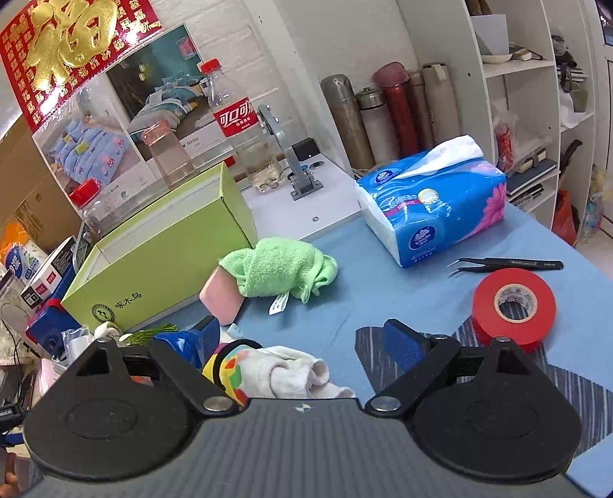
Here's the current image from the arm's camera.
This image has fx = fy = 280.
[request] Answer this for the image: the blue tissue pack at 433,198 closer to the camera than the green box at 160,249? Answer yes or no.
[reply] Yes.
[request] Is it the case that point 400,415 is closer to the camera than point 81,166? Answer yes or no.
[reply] Yes.
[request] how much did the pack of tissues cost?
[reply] I can't tell the price of the tissues from a photo.
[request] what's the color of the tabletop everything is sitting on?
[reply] mostly blue
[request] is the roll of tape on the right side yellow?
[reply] no, it's red
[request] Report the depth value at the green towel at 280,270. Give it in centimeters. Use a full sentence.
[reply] The distance between the camera and the green towel at 280,270 comes out to 26.2 centimeters.
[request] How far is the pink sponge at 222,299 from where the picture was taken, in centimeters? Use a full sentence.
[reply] In this image, the depth of the pink sponge at 222,299 is roughly 28.1 centimeters.
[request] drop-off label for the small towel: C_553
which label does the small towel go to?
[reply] C_553
